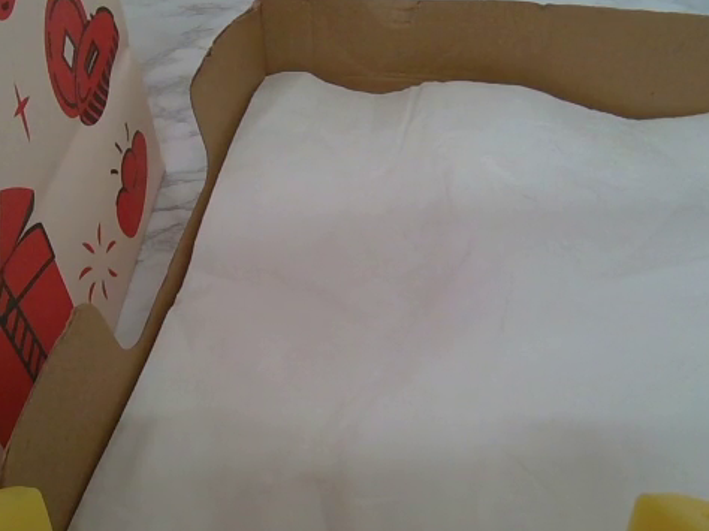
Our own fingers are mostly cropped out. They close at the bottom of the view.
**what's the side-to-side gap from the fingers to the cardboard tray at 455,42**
Right 43 mm

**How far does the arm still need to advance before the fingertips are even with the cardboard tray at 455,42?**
171 mm

